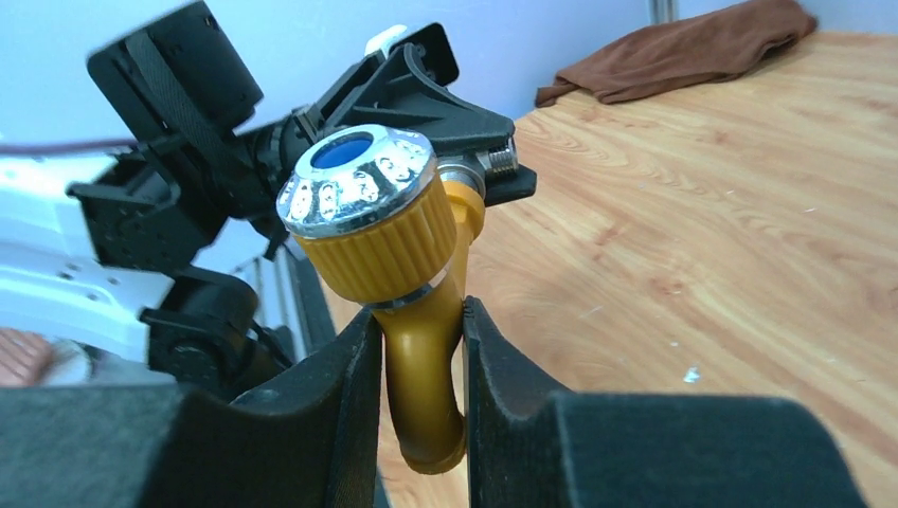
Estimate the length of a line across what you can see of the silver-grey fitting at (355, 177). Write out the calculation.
True span ~ 3.8 cm
Edges: (276, 204), (433, 152)
Span in the image = sqrt((433 - 276)**2 + (204 - 152)**2) = 165 px
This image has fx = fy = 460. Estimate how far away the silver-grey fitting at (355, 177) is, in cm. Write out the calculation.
Depth = focal length * true span / span in the image = 460 * 3.8 / 165 = 10.6 cm
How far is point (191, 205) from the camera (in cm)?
27.5
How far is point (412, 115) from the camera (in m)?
0.206
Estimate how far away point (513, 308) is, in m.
0.421
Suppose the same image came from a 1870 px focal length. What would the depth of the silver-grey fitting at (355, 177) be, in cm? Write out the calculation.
Depth = focal length * true span / span in the image = 1870 * 3.8 / 165 = 43.1 cm
